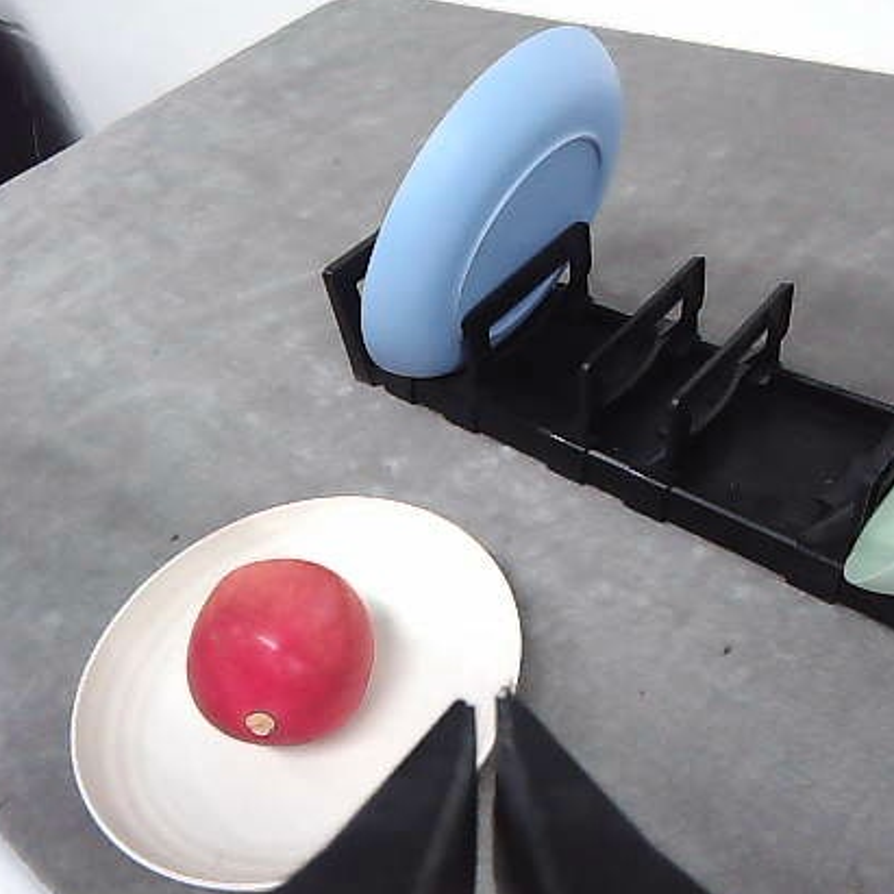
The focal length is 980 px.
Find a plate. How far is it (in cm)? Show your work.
Location: (214, 810)
Opposite edges: (86, 804), (491, 558)
Apparent size = sqrt((491 - 86)**2 + (804 - 558)**2) = 474 px
True size ~ 20.4 cm
Depth = focal length * true size / apparent size = 980 * 20.4 / 474 = 42.2 cm
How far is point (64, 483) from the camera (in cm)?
58.7
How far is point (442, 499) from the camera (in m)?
0.53
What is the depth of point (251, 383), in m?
0.63
